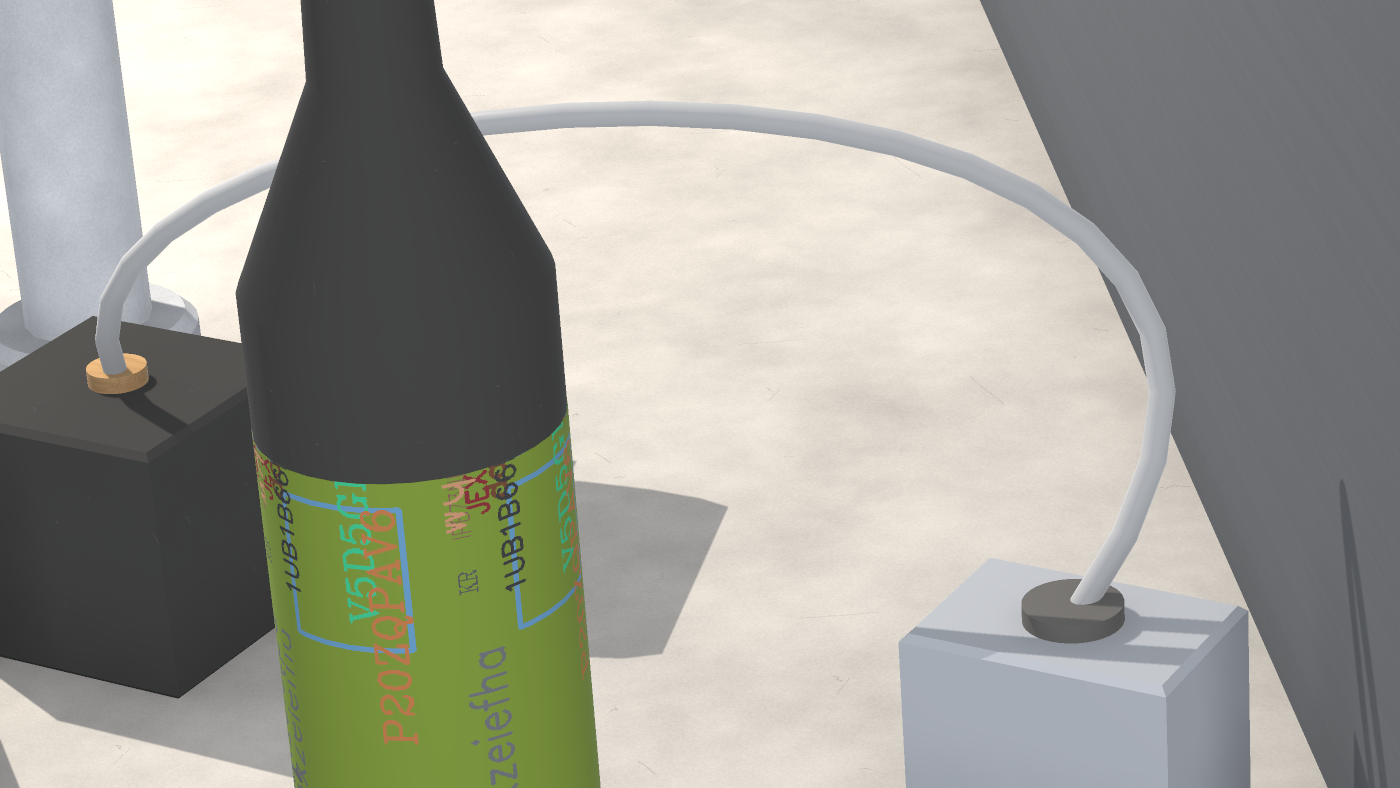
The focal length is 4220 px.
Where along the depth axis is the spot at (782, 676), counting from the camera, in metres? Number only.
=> 1.200
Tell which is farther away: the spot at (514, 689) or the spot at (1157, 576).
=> spot at (1157, 576)
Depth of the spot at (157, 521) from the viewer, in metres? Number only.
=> 1.186
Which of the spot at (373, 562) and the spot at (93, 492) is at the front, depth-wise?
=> spot at (373, 562)
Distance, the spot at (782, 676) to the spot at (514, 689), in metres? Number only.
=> 0.202
